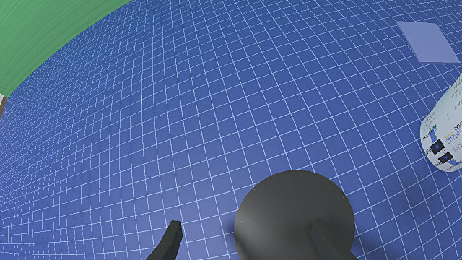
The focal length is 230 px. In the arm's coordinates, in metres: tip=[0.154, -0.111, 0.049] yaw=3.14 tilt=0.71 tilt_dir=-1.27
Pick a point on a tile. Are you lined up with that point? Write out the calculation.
Tile: pixel (427, 42)
Spot straight below the gripper: (257, 230)
Error right in the image ≈ 0.246 m
Error up in the image ≈ 0.190 m
Image right, in the arm's axes = (cos(yaw), sin(yaw)) = (cos(3.14), sin(3.14)) = (-1.000, 0.002)
Image up, in the arm's axes = (-sin(yaw), cos(yaw)) = (-0.002, -1.000)
Move = error right × image right + error up × image up = 0.246 × (-1.000, 0.002) + 0.190 × (-0.002, -1.000) = (-0.246, -0.190) m
New position = tip + move = (0.154, -0.111) + (-0.246, -0.190) = (-0.092, -0.301) m
Distance to move = √((-0.246)² + (-0.190)²) = 0.311 m
Lined up (within 0.02 m)? 0.311 ≥ 0.02, so no
